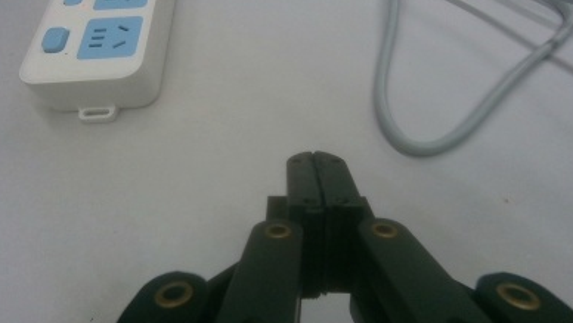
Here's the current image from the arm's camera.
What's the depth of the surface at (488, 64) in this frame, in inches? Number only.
8.2
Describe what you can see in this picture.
A closed black gripper points over a pale surface, with a white and blue power strip at the upper left and a looped grey cable at the upper right.
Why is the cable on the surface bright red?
It isn't red; it's grey.
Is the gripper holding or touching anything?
No, its fingers are closed together with nothing held between them.
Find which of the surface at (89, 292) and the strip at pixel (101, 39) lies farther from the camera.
strip at pixel (101, 39)
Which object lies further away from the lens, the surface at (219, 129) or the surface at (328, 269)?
surface at (219, 129)
